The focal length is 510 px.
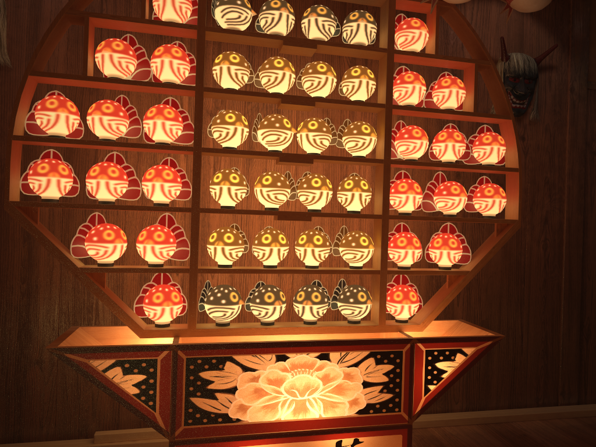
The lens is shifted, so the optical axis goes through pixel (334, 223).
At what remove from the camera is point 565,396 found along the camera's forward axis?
2979 millimetres

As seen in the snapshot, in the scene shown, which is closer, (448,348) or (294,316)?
(448,348)

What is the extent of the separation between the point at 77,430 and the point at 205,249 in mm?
997

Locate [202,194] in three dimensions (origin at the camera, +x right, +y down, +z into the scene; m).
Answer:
(-0.63, -0.14, 2.48)

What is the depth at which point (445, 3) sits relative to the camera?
211cm

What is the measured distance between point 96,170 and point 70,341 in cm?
60

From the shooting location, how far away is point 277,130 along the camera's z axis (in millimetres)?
1926

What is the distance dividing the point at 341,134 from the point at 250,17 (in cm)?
56

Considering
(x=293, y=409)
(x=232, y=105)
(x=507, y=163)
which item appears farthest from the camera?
(x=232, y=105)

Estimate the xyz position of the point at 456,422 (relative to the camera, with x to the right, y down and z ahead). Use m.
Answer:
(0.64, 1.05, 2.71)

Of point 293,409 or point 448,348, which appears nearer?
point 293,409

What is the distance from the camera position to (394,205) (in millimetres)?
2103

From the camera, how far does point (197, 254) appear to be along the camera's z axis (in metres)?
1.87

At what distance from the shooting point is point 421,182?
276cm

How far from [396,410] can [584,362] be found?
65.3 inches

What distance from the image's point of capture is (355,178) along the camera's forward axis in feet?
6.66

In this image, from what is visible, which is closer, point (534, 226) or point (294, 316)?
point (294, 316)

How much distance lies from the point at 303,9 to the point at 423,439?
222cm

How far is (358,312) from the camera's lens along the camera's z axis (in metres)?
2.02

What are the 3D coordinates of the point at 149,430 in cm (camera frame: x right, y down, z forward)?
(-84, 94, 233)

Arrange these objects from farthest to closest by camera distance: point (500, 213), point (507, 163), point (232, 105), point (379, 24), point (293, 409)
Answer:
point (500, 213) > point (379, 24) > point (232, 105) > point (507, 163) > point (293, 409)

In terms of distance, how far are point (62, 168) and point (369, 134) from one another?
1114mm

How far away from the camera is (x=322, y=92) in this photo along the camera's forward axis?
2000mm
